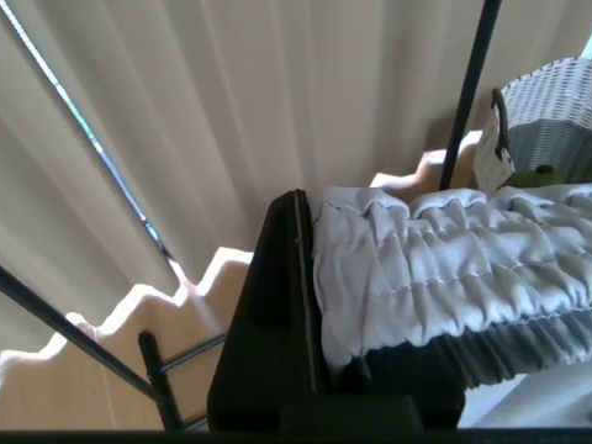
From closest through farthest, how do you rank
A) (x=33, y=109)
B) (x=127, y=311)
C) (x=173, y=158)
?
1. (x=33, y=109)
2. (x=173, y=158)
3. (x=127, y=311)

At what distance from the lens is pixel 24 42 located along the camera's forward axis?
1.763ft

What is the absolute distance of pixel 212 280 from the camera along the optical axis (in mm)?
1114

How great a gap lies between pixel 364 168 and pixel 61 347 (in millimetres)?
932

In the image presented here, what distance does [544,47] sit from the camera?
1052 millimetres

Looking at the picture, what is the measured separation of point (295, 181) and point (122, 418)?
0.699m

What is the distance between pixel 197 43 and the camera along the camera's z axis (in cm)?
65.4

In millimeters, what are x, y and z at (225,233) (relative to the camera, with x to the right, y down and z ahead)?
(-181, 30, 1018)

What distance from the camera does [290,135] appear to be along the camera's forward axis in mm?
888

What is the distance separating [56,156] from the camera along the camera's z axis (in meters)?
0.676

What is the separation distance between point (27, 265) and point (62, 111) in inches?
14.53

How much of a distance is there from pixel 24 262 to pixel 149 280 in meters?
0.292

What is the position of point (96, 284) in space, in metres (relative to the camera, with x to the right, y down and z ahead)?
(-0.470, 0.147, 0.925)

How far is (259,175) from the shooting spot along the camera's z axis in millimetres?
933

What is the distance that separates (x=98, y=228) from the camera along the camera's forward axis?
82.7 centimetres

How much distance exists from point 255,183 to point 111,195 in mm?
318

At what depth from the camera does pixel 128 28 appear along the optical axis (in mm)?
591

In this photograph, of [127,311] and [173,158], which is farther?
[127,311]

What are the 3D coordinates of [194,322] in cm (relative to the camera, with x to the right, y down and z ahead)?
(-26.8, 26.4, 104.4)

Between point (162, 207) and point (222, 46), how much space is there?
367mm

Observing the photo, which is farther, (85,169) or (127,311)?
(127,311)

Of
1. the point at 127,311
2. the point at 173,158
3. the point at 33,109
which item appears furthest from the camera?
the point at 127,311

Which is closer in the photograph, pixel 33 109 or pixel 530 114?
pixel 33 109
